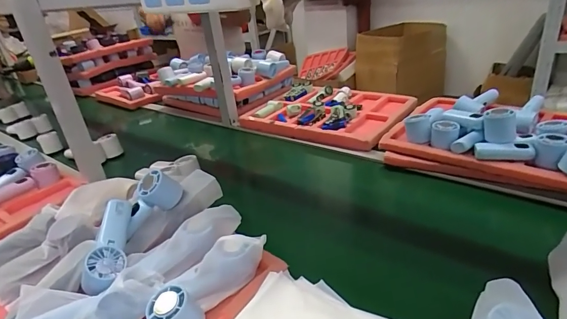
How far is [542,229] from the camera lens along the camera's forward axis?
26.41 inches

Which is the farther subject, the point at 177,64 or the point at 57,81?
the point at 177,64

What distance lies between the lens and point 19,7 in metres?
0.70

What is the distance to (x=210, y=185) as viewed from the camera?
0.68 meters

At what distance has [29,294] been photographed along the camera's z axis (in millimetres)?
488

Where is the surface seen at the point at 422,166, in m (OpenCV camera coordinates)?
(0.289, 0.014, 0.764)

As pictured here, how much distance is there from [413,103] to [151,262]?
802 millimetres

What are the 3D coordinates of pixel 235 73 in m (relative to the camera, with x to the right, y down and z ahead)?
(-0.156, -0.279, 1.196)

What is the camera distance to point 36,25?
27.53 inches

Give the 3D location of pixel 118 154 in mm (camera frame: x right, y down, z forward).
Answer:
(-470, -15, 1045)

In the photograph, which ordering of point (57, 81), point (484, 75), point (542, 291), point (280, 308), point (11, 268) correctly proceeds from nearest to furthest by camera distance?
point (280, 308) < point (542, 291) < point (11, 268) < point (57, 81) < point (484, 75)

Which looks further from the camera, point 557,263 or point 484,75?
point 484,75

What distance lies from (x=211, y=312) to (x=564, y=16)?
190.3 cm

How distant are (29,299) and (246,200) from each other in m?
0.42

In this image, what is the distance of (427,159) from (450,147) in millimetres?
49

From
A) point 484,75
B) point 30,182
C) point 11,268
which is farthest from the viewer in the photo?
point 484,75

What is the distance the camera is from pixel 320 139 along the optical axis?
0.96 metres

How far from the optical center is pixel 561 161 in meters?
0.63

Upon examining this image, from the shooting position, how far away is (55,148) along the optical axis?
113.6 cm

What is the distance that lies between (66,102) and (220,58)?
482 mm

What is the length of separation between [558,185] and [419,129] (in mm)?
262

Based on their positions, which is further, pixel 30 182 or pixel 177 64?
pixel 177 64

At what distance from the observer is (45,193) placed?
83.5cm
